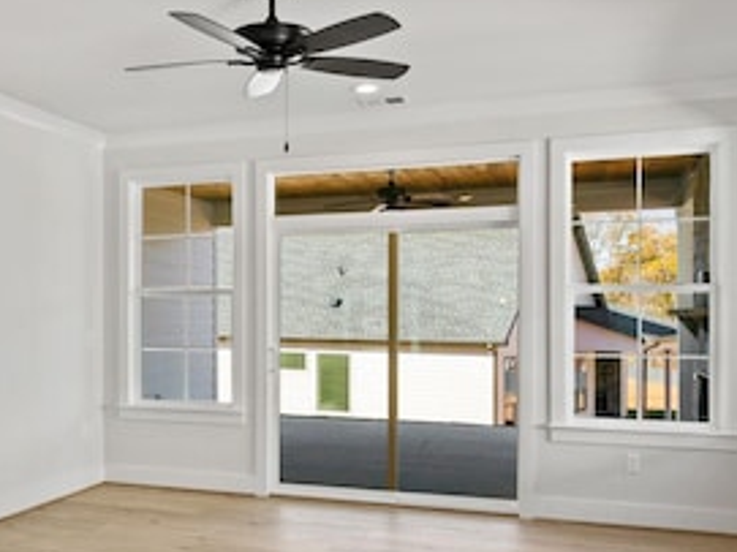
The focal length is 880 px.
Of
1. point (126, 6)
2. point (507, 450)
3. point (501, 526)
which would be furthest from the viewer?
point (507, 450)

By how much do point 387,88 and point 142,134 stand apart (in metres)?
1.95

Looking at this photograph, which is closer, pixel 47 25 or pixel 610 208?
pixel 47 25

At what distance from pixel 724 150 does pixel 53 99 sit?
156 inches

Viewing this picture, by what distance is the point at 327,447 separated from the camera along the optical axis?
6770 mm

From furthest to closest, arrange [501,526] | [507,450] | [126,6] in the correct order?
[507,450] > [501,526] > [126,6]

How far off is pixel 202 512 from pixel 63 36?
3.00m

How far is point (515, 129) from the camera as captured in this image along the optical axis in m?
5.68

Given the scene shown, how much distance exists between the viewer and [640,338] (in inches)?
220

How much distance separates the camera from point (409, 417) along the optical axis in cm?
608

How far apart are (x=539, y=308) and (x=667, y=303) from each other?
73 centimetres

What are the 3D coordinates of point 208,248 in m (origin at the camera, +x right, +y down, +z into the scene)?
(-1.18, -0.19, 6.28)

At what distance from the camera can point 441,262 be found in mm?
6001

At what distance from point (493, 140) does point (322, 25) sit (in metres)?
1.91

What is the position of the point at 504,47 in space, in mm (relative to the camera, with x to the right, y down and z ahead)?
(655, -1142, 4595)

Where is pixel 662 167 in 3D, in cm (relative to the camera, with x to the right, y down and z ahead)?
(171, -64, 558)

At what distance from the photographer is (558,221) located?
5617 mm

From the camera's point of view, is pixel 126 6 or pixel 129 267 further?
pixel 129 267

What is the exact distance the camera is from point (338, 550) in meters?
4.66

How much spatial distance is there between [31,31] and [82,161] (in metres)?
2.13

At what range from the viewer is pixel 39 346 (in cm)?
547

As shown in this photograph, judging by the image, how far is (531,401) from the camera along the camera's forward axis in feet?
18.3
